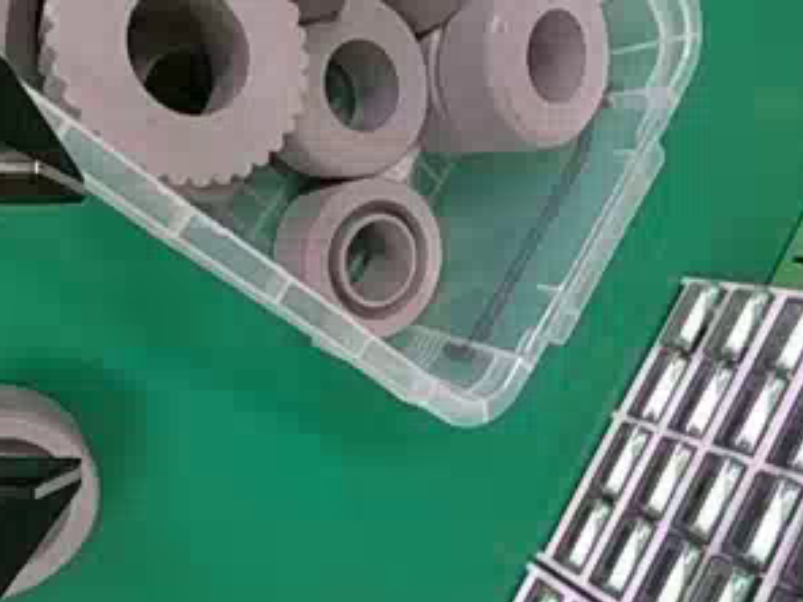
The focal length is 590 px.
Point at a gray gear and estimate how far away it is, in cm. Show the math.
Pixel: (204, 147)
Edges: (50, 92), (302, 92)
Apparent size = 302 - 50 = 252 px
Actual size ≈ 10.1 cm
Depth = focal length × actual size / apparent size = 590 × 10.1 / 252 = 23.6 cm
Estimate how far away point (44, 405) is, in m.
0.31
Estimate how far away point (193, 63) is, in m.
0.29
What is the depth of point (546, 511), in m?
0.57
